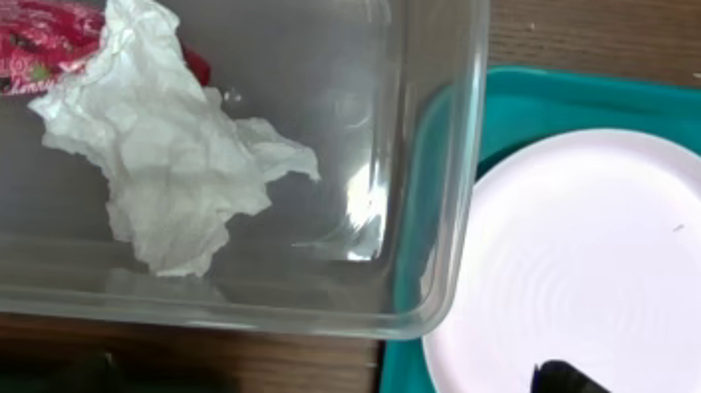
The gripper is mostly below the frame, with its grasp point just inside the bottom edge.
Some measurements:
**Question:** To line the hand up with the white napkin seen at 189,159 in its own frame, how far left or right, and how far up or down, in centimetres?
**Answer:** left 6.3, down 5.7

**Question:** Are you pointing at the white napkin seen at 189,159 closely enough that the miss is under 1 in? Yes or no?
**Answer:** no

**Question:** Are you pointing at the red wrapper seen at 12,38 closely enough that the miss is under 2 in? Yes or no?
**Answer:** no

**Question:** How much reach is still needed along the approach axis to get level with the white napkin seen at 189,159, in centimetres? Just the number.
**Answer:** 19.1

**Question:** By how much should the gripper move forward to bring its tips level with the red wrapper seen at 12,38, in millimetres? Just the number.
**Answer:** 210

